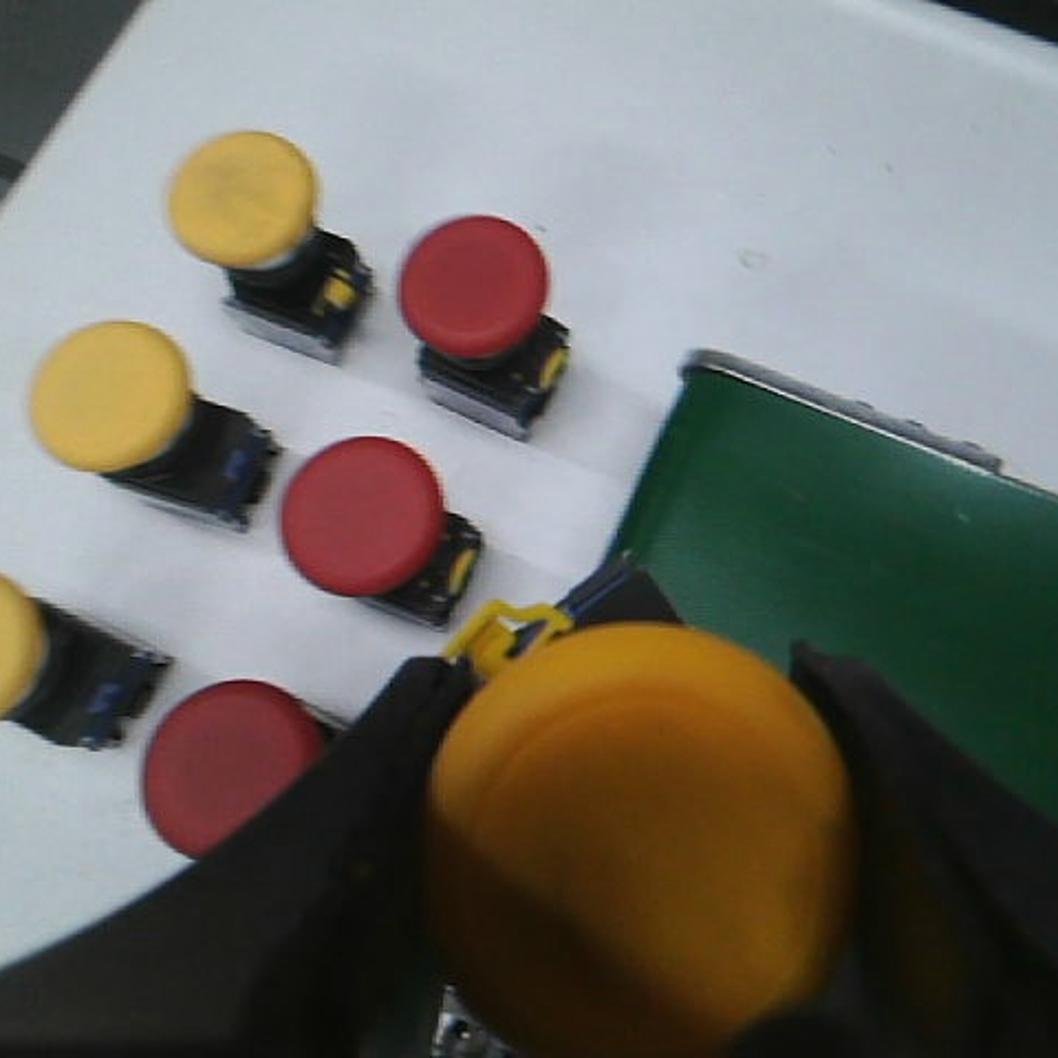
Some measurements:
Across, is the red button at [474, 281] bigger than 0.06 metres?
No
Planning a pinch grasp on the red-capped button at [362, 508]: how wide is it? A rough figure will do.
0.04 metres
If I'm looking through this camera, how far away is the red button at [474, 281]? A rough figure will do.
0.27 metres
